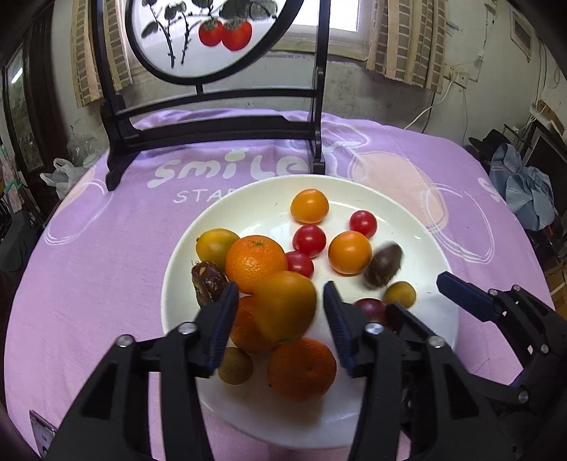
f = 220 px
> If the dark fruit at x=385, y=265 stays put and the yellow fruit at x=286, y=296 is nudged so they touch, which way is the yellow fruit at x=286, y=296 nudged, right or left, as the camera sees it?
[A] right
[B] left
[A]
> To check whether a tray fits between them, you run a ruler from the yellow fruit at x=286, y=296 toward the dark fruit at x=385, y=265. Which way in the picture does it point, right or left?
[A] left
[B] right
[B]
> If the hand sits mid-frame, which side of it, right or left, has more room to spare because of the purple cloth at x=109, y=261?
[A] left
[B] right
[B]
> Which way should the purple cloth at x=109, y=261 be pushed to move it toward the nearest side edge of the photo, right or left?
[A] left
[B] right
[A]
